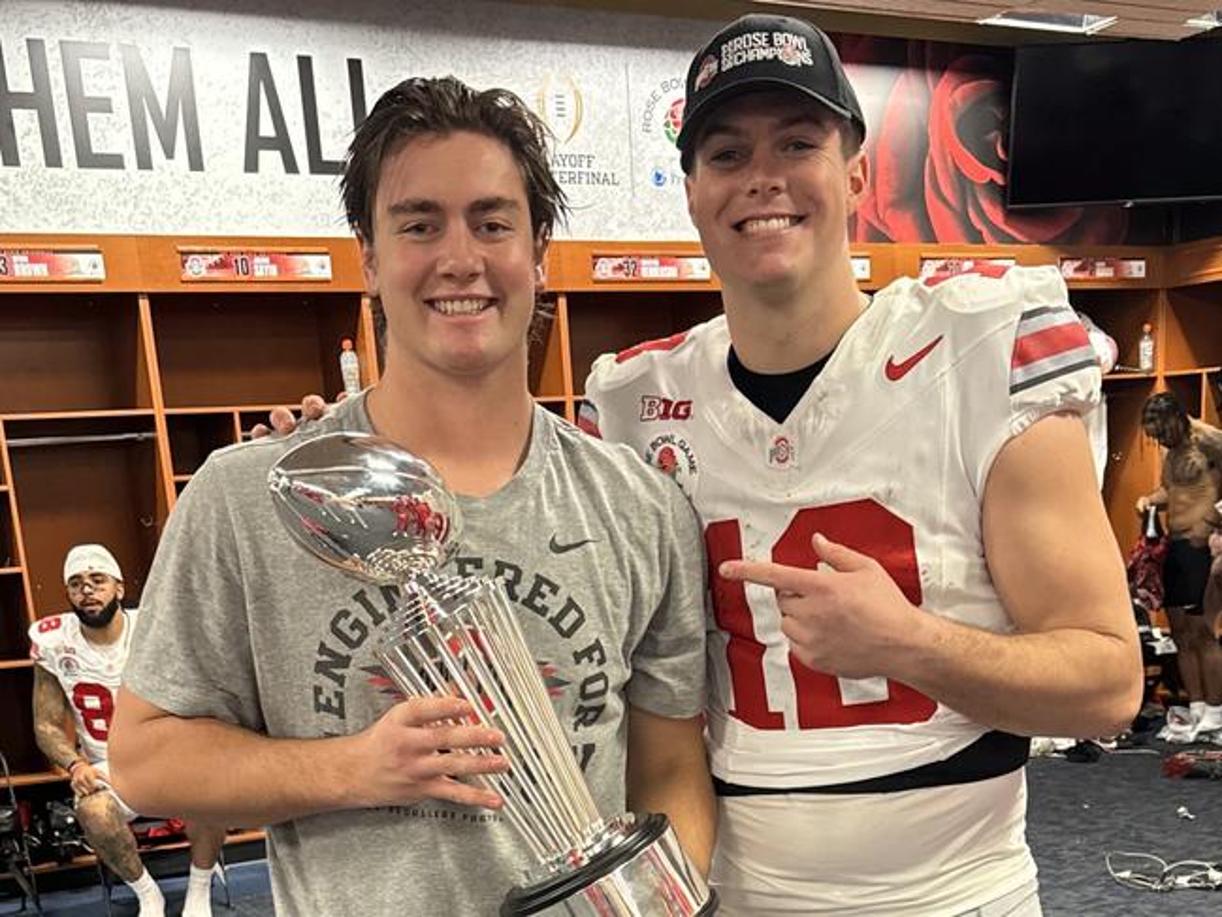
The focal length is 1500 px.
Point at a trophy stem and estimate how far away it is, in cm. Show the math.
Pixel: (499, 699)
Opposite edges: (420, 579), (582, 846)
Size in pixels = √((582 - 420)² + (846 - 579)²) = 312 px
True size ≈ 27.8 cm
Depth = focal length · true size / size in pixels = 1500 · 27.8 / 312 = 133.7 cm
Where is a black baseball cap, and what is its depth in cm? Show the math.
Pixel: (765, 68)
Opposite edges: (688, 83), (838, 59)
Size in pixels = √((838 - 688)² + (83 - 59)²) = 152 px
True size ≈ 17.0 cm
Depth = focal length · true size / size in pixels = 1500 · 17.0 / 152 = 167.8 cm
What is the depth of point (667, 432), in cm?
178.8
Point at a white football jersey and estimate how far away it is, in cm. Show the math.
Pixel: (855, 494)
Opposite edges: (720, 776), (953, 279)
Size in pixels = √((953 - 720)² + (776 - 279)²) = 549 px
True size ≈ 60.7 cm
Depth = focal length · true size / size in pixels = 1500 · 60.7 / 549 = 165.8 cm
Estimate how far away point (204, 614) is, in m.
1.434
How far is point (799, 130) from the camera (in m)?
1.677
